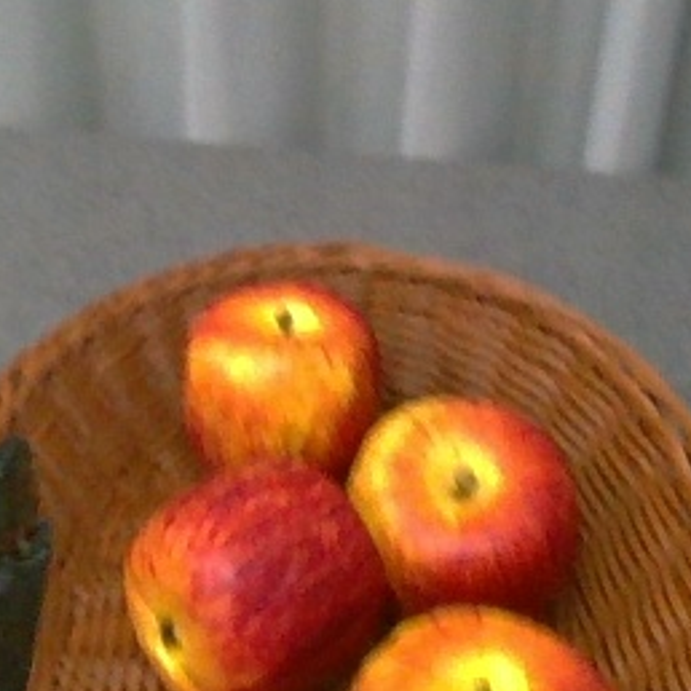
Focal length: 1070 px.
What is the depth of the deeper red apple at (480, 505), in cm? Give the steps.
True span ≈ 6.4 cm
Edges: (354, 503), (576, 507)
Span in the image = sqrt((576 - 354)^2 + (507 - 503)^2) = 222 px
Depth = focal length * true span / span in the image = 1070 * 6.4 / 222 = 30.8 cm
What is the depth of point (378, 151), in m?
0.680
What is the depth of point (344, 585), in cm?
28.7
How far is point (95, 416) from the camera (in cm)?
38.5
